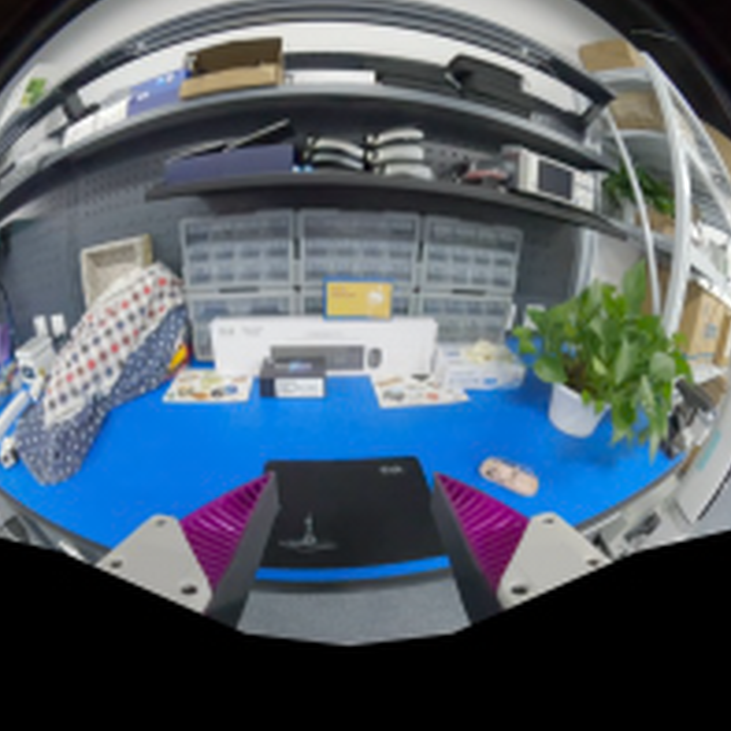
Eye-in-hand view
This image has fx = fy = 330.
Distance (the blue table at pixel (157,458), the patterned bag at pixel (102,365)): 10.9 in
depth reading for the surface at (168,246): 31.5 in
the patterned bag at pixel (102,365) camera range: 21.5 in
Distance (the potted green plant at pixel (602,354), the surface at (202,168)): 34.9 in
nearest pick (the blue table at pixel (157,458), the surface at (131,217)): the blue table at pixel (157,458)
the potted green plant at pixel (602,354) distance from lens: 19.1 in
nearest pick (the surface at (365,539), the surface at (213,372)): the surface at (365,539)
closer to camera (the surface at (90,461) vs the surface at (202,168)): the surface at (90,461)
